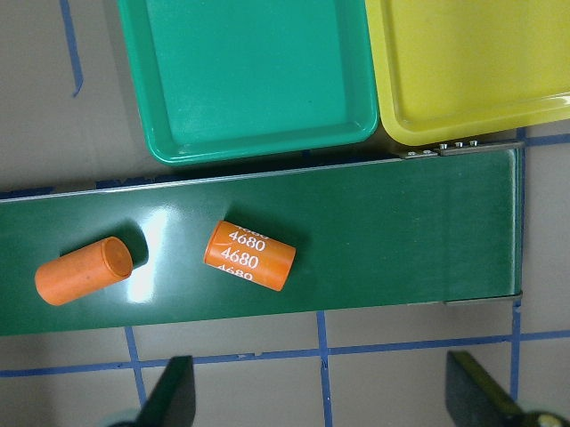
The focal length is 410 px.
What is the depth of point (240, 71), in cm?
44.8
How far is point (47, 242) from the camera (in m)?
0.43
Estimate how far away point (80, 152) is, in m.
0.48
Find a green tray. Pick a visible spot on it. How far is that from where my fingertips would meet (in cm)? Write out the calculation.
Where the fingertips would meet: pixel (317, 362), depth ≈ 16.0 cm
Green tray: pixel (246, 77), depth ≈ 45.0 cm
Forward = object depth - fingertip depth = 45.0 - 16.0 = 29.0 cm
Right of the fingertips ≈ -5.6 cm
Down from the fingertips ≈ -20.5 cm
Straight-line distance = √(forward² + right² + down²) = √(29.0² + (-5.6)² + (-20.5)²) = 36.0 cm
